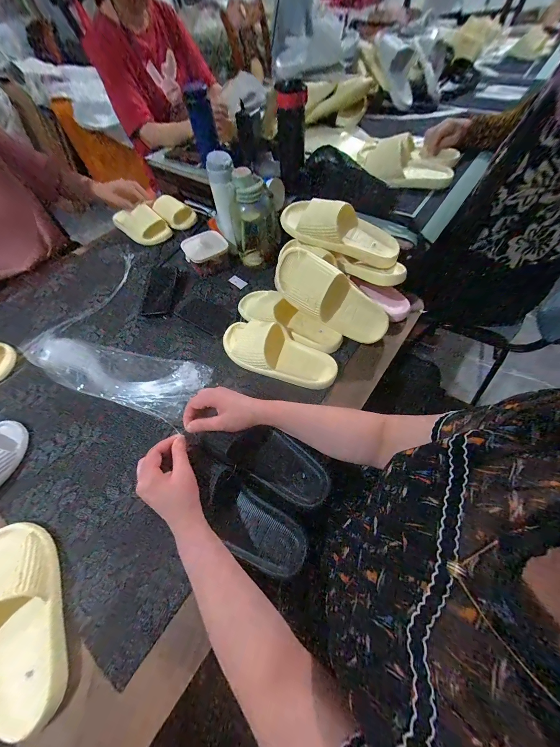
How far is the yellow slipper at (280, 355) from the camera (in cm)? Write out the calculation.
Edge pixels: (224, 334), (338, 370)
True span across the view ≈ 24.4 cm
Apparent span = √((338 - 224)² + (370 - 334)²) = 120 px
Focal length ≈ 270 px
Depth = focal length · true span / apparent span = 270 · 24.4 / 120 = 54.9 cm
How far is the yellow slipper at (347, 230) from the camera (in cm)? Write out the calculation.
Edge pixels: (283, 211), (399, 250)
True span across the view ≈ 26.0 cm
Apparent span = √((399 - 283)² + (250 - 211)²) = 122 px
Depth = focal length · true span / apparent span = 270 · 26.0 / 122 = 57.5 cm
